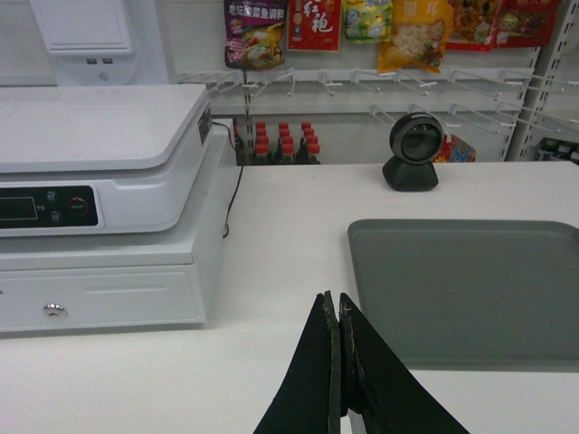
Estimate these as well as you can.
pixel (261, 202) distance to camera: 63.7 cm
pixel (508, 217) depth (from camera): 59.4 cm
farther item, pixel (289, 52) vs pixel (111, 403): Pixel (289, 52)
depth to pixel (217, 100): 111.4 cm
camera-to-pixel (379, 369) distance: 7.1 cm
pixel (504, 44) depth estimate: 104.8 cm
